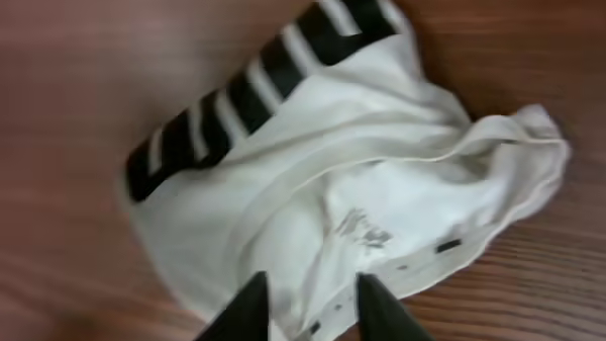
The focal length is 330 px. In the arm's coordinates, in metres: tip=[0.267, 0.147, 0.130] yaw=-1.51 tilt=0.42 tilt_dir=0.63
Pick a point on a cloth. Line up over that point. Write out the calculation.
Cloth: at (326, 174)
Going straight down, the gripper lands at: (359, 216)
Error right in the image ~ -0.019 m
Error up in the image ~ 0.024 m
Image right, in the arm's axes = (cos(yaw), sin(yaw)) = (cos(-1.51), sin(-1.51)) = (0.061, -0.998)
Image up, in the arm's axes = (-sin(yaw), cos(yaw)) = (0.998, 0.061)
Move = error right * image right + error up * image up = -0.019 * (0.061, -0.998) + 0.024 * (0.998, 0.061) = (0.023, 0.020) m
Goal = tip + move = (0.267, 0.147) + (0.023, 0.020) = (0.290, 0.167) m
Distance to move = sqrt(0.023**2 + 0.020**2) = 0.030 m
Lined up before the move (within 0.02 m)? 0.030 >= 0.02, so no
